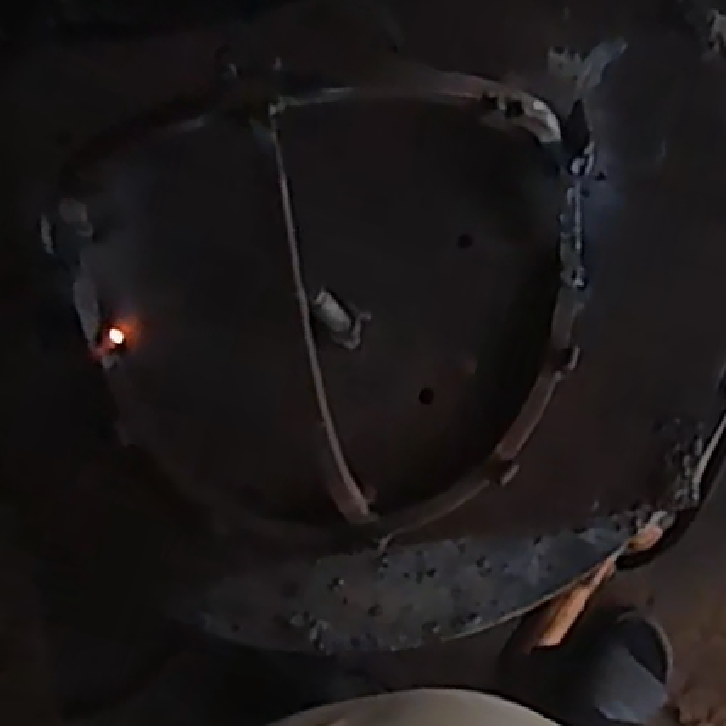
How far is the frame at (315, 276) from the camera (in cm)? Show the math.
Edges: (45, 255), (585, 255)
Real size ≈ 23.2 cm
Size in pixels = 585 - 45 = 540 px
Focal length ≈ 1090 px
Distance from the camera = focal length * real size / size in pixels = 1090 * 23.2 / 540 = 46.8 cm
